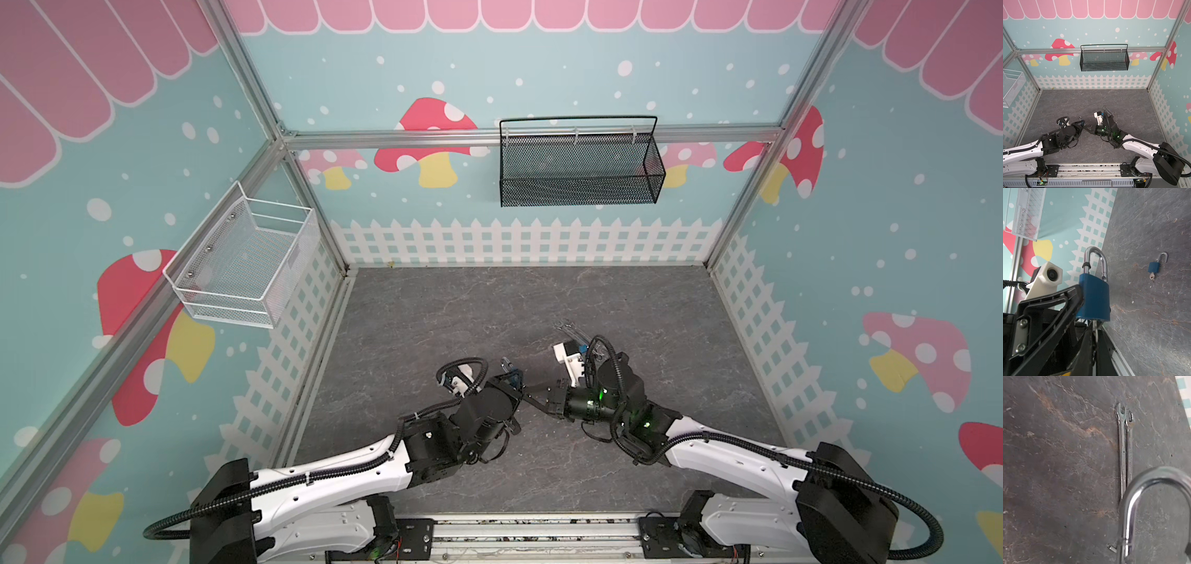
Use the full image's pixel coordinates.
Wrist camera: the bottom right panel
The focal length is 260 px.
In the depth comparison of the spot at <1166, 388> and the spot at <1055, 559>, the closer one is the spot at <1055, 559>.
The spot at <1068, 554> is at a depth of 34.3 cm.
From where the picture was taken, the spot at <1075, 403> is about 34.6 cm away.
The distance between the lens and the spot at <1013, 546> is 28.4 cm.
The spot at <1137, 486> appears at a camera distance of 9.6 cm.
